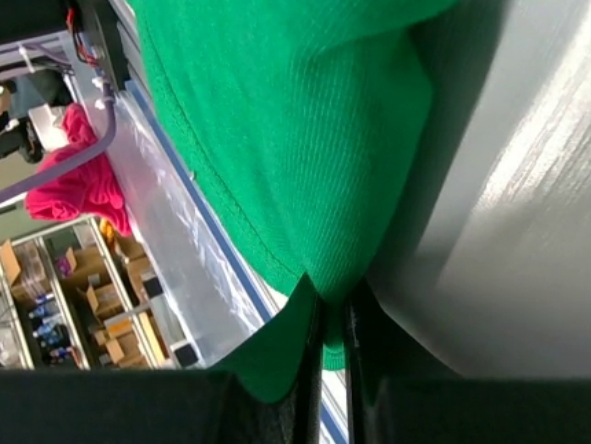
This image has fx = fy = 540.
The depth of the spot at x=248, y=167 exceeds that of the green cloth at x=301, y=50 by 6.7 cm.
For the spot at x=61, y=107 versus the spot at x=558, y=287, the deeper object is the spot at x=61, y=107.
Between the spot at x=393, y=359 and the spot at x=564, y=44, the object deeper in the scene is the spot at x=393, y=359.
